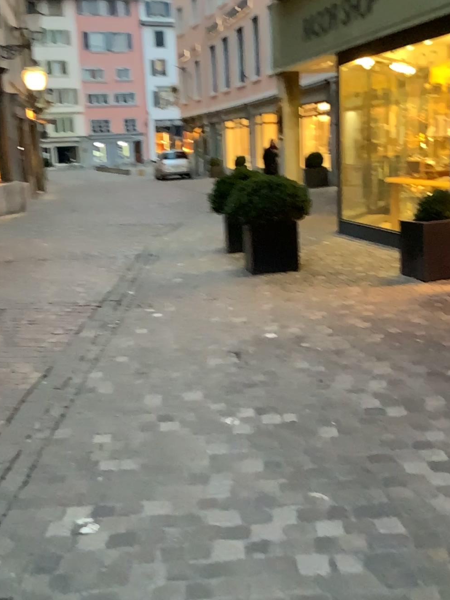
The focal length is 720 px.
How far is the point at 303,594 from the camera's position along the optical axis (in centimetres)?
207

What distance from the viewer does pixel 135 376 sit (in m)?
4.19

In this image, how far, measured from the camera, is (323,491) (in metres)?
2.66

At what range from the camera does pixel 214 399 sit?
12.2 feet

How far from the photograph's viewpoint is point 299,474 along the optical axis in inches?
111

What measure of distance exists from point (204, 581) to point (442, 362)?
7.71 feet

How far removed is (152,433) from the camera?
10.9 feet

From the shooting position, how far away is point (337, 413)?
11.2 ft

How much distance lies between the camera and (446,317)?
4.95 metres

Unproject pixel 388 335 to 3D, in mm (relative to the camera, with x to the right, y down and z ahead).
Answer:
(1051, 226, 4680)

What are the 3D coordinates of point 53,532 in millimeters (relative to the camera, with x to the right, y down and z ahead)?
(-590, 804, 2492)

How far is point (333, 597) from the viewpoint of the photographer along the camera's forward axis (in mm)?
2047

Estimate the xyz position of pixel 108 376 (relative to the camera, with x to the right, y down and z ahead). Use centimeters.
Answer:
(-68, 44, 421)
